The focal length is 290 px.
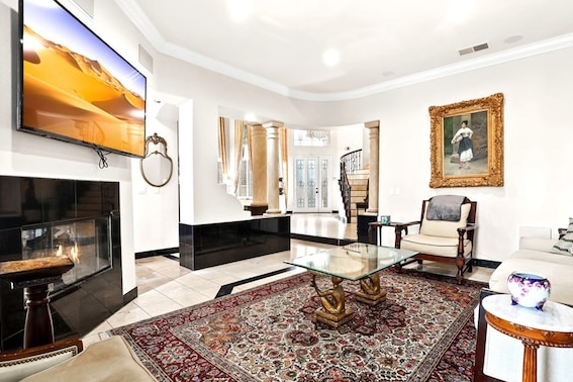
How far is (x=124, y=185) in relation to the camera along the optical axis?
3.11 m

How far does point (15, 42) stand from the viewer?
1815 mm

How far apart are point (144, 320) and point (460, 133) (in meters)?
4.79

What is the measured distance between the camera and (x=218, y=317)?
2.69 m

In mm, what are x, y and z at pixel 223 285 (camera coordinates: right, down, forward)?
(-753, 1148, 3600)

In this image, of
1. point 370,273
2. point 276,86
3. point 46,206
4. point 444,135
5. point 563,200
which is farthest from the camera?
point 276,86

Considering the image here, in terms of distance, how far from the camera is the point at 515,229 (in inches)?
155

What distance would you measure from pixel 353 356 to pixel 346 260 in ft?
3.44

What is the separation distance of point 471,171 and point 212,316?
13.4 feet

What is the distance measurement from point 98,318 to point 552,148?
5.51m

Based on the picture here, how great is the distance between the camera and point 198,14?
322cm

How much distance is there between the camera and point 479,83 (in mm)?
4236

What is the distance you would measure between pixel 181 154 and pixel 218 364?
10.5 feet

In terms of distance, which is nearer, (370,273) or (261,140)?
(370,273)

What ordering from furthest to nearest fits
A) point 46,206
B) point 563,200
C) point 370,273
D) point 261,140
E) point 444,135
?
point 261,140
point 444,135
point 563,200
point 370,273
point 46,206

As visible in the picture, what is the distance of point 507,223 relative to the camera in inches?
157

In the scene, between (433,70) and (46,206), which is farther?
(433,70)

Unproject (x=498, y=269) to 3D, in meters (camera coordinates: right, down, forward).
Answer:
(1.88, 0.69, 2.49)

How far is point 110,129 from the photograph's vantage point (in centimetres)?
262

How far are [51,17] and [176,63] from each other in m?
2.24

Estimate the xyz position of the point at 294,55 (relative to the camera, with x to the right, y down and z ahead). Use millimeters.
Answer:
(126, -1980, 4180)

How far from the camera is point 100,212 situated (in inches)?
106

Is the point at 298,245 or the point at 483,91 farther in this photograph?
the point at 298,245
